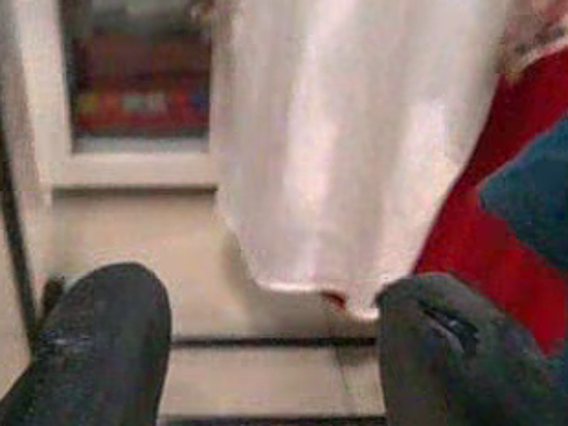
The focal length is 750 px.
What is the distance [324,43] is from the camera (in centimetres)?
69.1

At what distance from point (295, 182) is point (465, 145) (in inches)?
7.03

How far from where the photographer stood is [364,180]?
2.437 feet

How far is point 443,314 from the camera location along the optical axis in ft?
0.28

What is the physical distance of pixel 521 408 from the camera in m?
0.07

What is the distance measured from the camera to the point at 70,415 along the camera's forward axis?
0.06 m

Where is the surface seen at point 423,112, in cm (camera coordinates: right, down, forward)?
(11.9, -8.6, 66.4)

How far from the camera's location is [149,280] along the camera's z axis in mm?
122

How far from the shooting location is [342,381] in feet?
3.35

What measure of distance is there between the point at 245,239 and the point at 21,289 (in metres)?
0.26

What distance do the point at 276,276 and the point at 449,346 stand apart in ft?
2.54

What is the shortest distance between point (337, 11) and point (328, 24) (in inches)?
0.58

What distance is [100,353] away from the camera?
0.07 meters

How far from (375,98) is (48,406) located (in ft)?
2.13

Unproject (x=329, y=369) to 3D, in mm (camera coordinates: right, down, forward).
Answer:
(62, 217, 1032)

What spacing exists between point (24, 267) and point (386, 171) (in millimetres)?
412

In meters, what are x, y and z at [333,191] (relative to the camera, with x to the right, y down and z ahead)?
(0.049, -0.021, 0.773)

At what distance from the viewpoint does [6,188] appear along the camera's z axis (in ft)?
2.46
